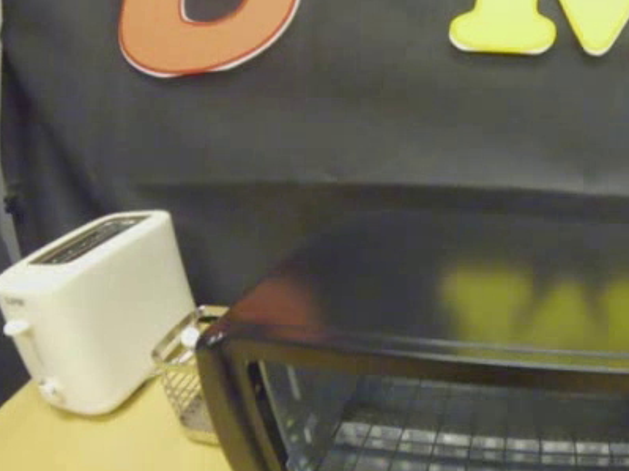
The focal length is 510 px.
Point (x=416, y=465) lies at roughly 30 cm from the camera.
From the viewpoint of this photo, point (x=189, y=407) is 43 cm away.
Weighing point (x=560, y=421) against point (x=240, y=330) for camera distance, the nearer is point (x=240, y=330).
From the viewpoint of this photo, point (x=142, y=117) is 65 cm away.
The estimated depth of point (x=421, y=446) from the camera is 32 cm.
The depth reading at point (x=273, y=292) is 28 cm.
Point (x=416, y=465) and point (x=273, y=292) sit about 16 cm from each other.
